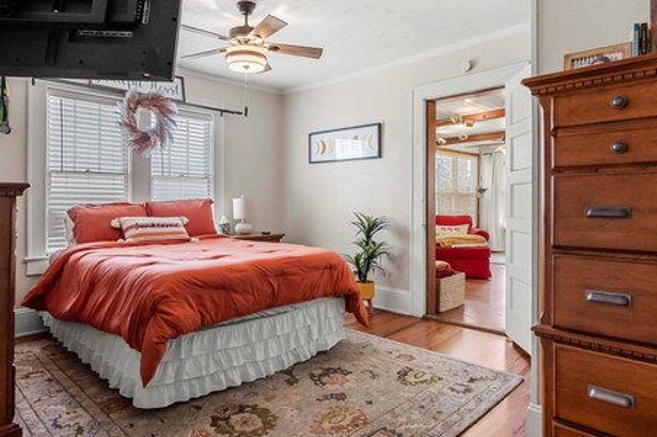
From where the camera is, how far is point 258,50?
290cm

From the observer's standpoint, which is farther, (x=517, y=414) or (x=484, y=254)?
(x=484, y=254)

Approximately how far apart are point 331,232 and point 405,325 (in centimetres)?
157

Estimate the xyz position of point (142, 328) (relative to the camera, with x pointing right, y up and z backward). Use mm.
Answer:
(-945, -550, -2207)

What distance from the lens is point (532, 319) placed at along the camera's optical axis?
7.16 feet

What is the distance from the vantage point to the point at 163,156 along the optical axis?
15.1ft

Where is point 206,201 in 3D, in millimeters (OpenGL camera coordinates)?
(-1271, 184, -4439)

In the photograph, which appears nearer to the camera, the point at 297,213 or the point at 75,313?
the point at 75,313

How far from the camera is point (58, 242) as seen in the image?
3905mm

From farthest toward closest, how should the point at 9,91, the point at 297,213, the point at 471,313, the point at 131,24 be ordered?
the point at 297,213, the point at 471,313, the point at 9,91, the point at 131,24

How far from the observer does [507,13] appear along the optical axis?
329cm

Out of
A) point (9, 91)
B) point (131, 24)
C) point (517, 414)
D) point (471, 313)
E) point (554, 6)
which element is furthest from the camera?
point (471, 313)

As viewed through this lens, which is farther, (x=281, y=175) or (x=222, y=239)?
(x=281, y=175)

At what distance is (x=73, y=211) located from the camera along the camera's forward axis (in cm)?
368

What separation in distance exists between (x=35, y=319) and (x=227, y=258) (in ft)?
7.02

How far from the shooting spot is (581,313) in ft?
4.45

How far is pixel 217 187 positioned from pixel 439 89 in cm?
273

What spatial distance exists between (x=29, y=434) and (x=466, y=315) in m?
3.63

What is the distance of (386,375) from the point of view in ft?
9.38

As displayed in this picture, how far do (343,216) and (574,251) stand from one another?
3780 millimetres

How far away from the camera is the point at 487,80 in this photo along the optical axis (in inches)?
148

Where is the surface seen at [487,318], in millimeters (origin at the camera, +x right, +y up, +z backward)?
(1529, -950, -4276)

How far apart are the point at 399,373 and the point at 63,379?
2.14 meters
